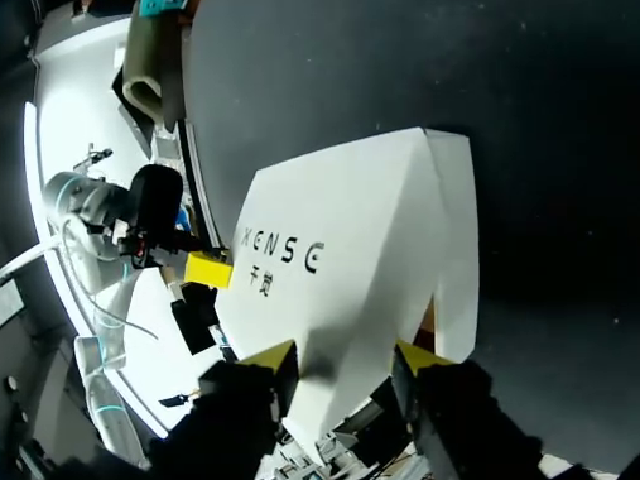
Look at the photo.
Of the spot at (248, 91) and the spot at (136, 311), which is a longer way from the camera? spot at (136, 311)
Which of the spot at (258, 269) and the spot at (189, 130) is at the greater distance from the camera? spot at (189, 130)
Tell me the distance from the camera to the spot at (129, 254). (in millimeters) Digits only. 213
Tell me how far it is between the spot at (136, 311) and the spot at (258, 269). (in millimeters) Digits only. 3196
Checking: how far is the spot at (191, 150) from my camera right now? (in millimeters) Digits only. 1166
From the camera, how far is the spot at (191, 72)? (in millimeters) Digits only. 583
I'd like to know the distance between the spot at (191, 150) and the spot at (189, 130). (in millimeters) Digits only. 107
